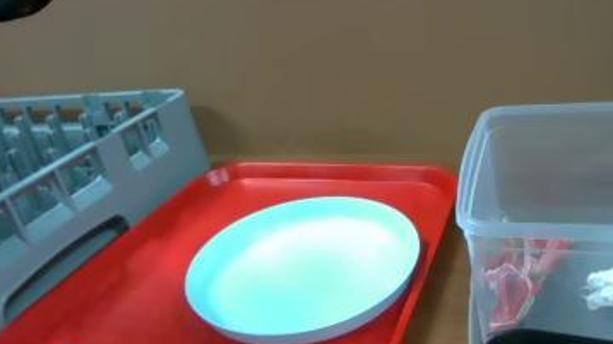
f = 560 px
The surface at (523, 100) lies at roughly 55 centimetres from the camera.
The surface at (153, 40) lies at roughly 69 centimetres from the camera.
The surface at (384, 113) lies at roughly 61 centimetres from the camera.
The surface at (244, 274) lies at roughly 47 centimetres from the camera.
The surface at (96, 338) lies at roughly 43 centimetres from the camera.
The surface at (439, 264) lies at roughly 43 centimetres from the camera.
